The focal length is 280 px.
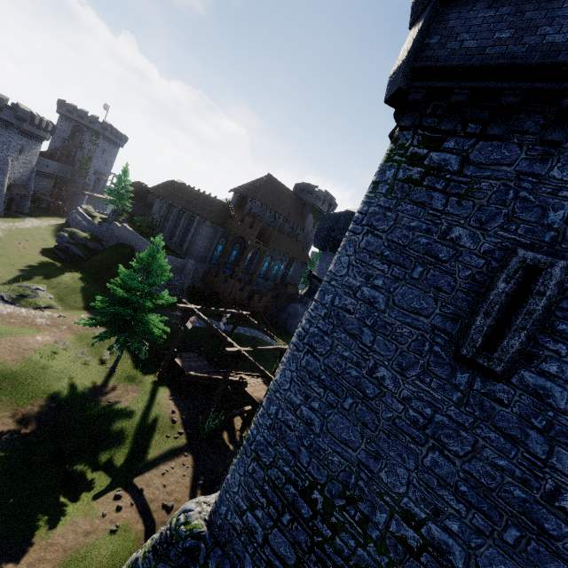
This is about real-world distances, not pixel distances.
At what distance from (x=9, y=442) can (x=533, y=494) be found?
2099cm

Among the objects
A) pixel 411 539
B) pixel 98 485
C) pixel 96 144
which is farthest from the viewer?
pixel 96 144

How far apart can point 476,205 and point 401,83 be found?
11.8 ft

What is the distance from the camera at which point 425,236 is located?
665cm

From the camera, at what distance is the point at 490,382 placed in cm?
556

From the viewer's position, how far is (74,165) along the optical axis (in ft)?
225

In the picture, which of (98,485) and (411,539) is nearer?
(411,539)

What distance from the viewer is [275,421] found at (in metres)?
8.14

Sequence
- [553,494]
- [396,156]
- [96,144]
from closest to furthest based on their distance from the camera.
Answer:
[553,494] → [396,156] → [96,144]

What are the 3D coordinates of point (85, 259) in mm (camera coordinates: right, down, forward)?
(-28527, -3510, 40844)

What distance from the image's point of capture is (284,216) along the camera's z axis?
52094 millimetres

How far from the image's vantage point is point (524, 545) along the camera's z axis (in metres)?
4.95

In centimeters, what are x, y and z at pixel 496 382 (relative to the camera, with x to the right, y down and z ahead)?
(412, 192, 550)

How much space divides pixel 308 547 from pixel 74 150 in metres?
88.2

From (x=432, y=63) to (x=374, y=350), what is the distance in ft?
22.6

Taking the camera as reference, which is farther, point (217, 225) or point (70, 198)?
point (70, 198)

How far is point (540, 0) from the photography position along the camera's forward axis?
5.68 m

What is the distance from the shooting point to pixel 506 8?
6012 mm

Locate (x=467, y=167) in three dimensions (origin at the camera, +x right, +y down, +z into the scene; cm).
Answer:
(412, -262, 639)

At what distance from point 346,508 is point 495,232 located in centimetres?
704

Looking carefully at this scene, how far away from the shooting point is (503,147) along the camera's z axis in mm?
6055

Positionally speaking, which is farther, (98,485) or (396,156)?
(98,485)

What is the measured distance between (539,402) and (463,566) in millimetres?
3421
